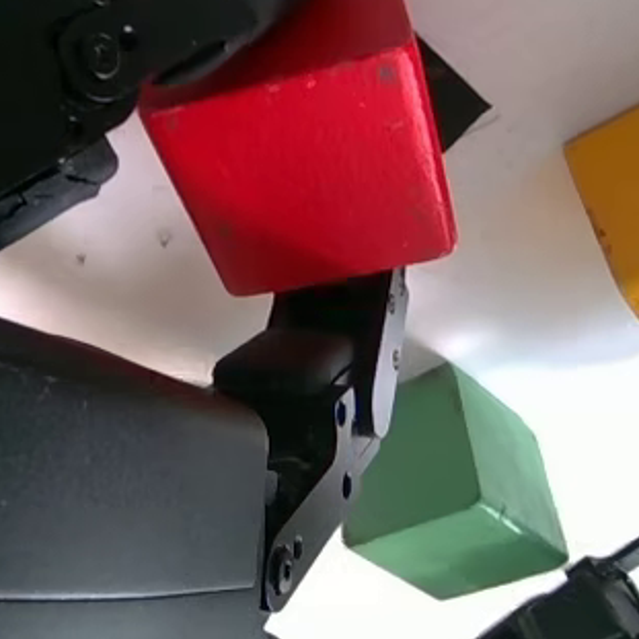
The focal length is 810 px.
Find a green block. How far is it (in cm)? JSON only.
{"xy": [455, 514], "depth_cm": 22.3}
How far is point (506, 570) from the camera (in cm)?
24.5
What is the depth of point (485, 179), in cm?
19.9
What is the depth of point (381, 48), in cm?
11.4
